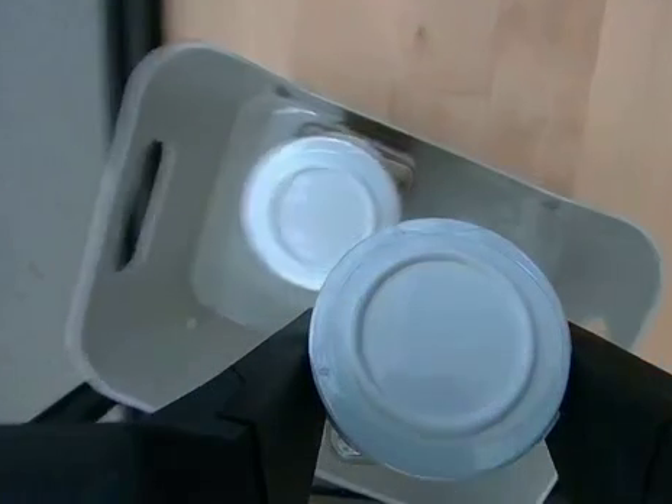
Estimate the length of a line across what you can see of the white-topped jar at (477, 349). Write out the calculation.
Real size ≈ 4.3 cm
Edges: (309, 349), (569, 349)
Apparent size = 569 − 309 = 260 px
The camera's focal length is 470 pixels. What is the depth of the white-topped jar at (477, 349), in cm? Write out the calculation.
Distance = focal length × real size ÷ apparent size = 470 × 4.3 ÷ 260 = 7.8 cm
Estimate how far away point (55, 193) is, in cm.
25.1
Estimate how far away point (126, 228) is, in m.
0.189
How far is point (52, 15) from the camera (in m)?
0.225
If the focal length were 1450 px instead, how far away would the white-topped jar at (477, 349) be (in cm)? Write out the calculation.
Distance = focal length × real size ÷ apparent size = 1450 × 4.3 ÷ 260 = 24.0 cm
